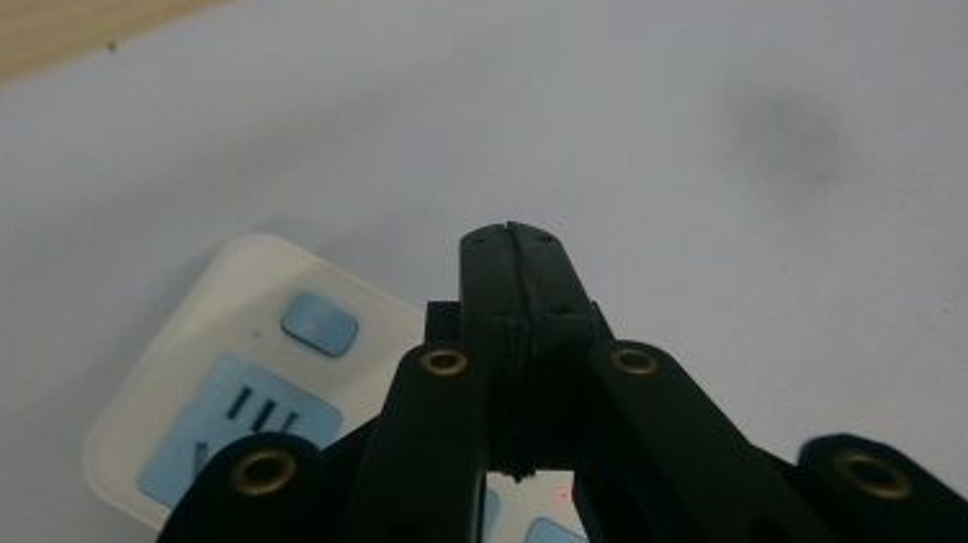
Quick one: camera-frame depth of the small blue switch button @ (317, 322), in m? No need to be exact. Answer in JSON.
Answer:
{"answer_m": 0.14}
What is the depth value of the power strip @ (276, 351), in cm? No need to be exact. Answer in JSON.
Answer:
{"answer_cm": 14}
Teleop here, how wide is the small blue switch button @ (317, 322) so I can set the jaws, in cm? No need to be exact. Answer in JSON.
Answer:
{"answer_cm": 1}
